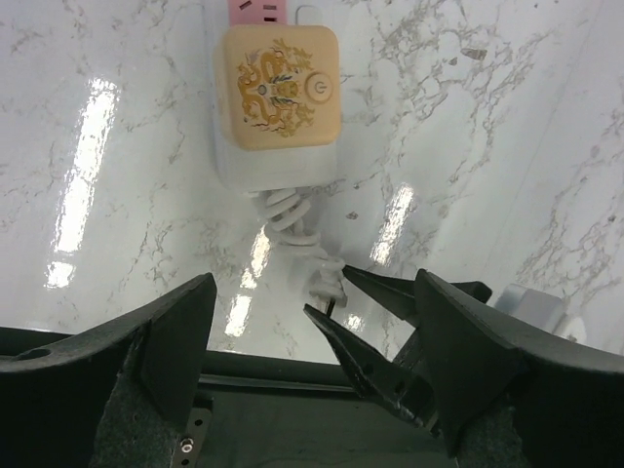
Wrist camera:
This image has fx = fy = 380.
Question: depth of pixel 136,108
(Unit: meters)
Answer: It's about 0.240m away.

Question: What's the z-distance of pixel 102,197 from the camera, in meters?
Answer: Roughly 0.248m.

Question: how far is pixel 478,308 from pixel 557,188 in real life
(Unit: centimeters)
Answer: 36.4cm

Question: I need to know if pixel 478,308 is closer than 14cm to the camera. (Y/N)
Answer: Y

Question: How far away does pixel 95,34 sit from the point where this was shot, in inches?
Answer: It's about 8.7in away.

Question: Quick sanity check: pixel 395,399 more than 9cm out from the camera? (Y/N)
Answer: Y

